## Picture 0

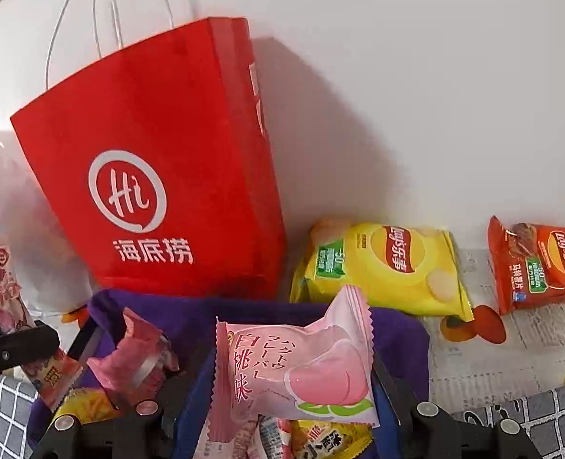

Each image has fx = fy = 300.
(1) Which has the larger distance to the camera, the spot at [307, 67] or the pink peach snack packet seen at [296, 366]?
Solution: The spot at [307, 67].
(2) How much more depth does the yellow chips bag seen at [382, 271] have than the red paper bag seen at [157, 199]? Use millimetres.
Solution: Roughly 47 mm.
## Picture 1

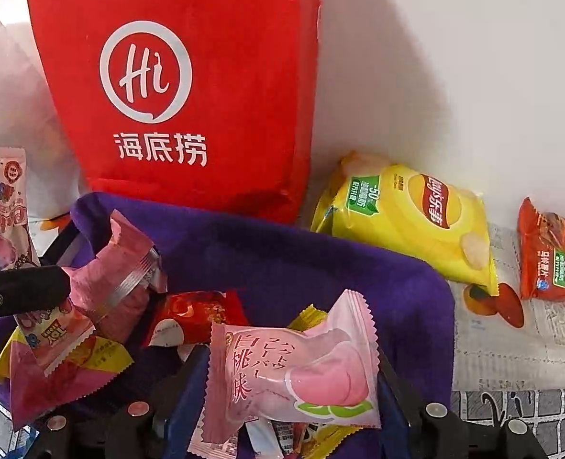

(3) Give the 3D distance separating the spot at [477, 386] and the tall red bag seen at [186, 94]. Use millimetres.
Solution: Roughly 303 mm.
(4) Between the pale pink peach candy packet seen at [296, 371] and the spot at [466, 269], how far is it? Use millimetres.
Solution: Roughly 212 mm.
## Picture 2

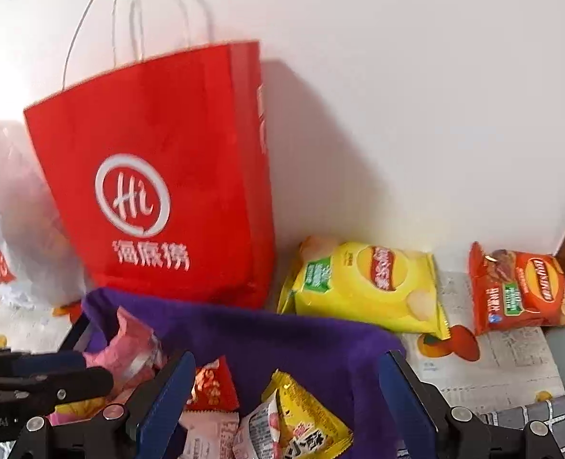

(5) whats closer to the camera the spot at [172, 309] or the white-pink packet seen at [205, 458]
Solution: The white-pink packet seen at [205, 458].
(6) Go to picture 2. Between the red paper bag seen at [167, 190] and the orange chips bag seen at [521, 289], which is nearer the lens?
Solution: The red paper bag.
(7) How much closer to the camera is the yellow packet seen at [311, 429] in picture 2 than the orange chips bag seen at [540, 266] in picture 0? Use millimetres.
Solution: 78 mm.
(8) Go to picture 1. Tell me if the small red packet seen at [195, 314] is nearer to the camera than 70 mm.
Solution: No.
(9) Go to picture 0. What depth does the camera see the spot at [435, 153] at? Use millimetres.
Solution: Roughly 284 mm.
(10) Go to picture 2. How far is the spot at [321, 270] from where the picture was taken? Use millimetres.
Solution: Roughly 309 mm.
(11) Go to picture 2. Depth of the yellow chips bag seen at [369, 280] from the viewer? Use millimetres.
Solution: Roughly 303 mm.
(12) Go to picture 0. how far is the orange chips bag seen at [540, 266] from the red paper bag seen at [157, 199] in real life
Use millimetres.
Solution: Roughly 413 mm.
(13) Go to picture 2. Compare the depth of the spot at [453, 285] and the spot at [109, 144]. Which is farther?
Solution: The spot at [453, 285].
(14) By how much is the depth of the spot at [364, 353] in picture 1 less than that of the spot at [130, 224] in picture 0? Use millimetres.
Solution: 162 mm.
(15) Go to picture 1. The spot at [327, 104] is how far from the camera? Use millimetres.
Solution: Roughly 273 mm.
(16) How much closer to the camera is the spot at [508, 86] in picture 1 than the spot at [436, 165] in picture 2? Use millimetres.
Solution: 100 mm.
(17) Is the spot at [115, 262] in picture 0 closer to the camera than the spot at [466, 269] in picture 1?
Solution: No.
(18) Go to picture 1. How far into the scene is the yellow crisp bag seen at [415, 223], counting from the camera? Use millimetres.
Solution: Roughly 237 mm.
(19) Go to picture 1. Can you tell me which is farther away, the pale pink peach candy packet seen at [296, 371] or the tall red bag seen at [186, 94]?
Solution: The tall red bag.
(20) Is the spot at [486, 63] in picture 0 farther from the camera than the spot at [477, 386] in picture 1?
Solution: Yes.
